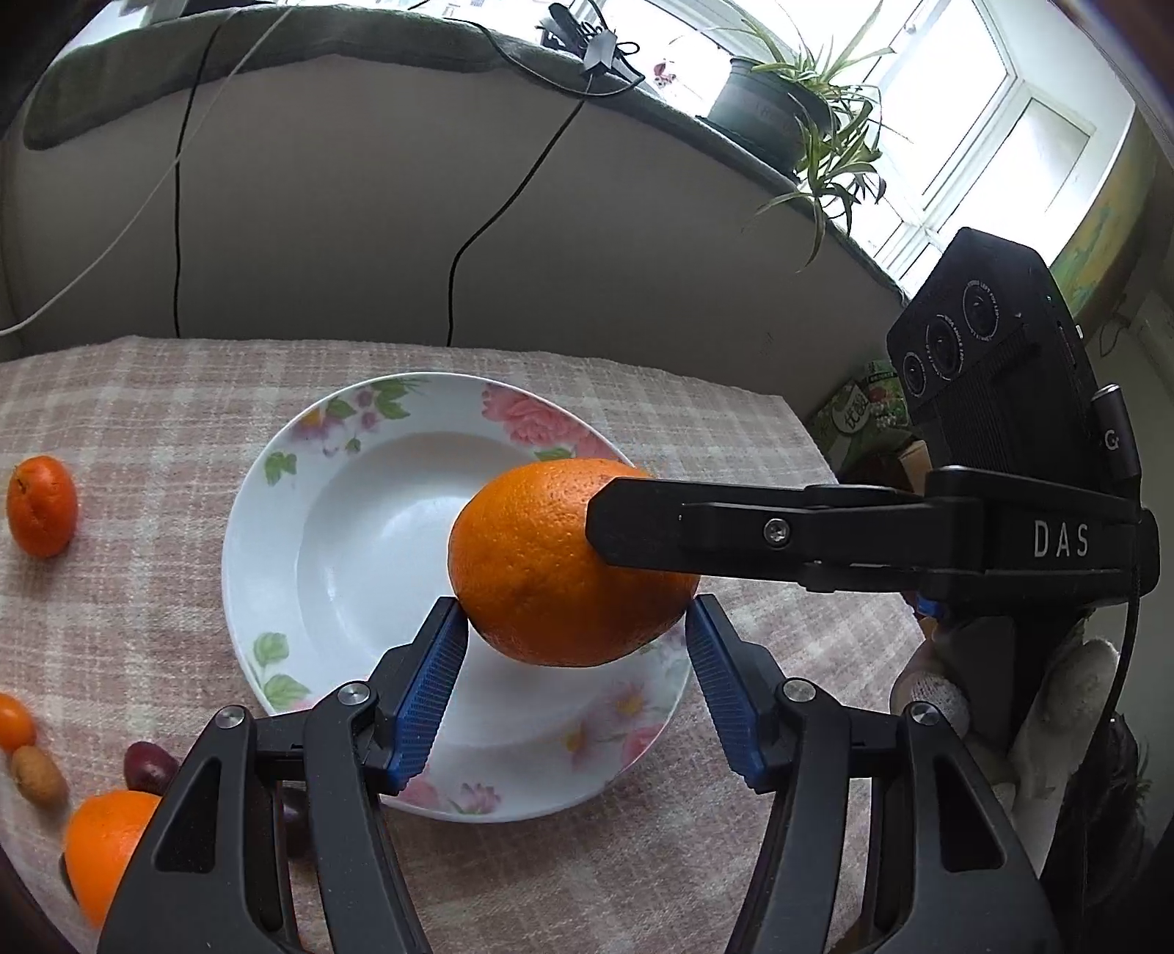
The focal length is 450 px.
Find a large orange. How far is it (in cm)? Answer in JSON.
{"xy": [566, 566], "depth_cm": 9.8}
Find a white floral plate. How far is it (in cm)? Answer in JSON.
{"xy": [294, 558], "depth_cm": 13.2}
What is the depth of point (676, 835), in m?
0.14
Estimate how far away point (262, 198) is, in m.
0.21
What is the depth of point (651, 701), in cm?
14.9
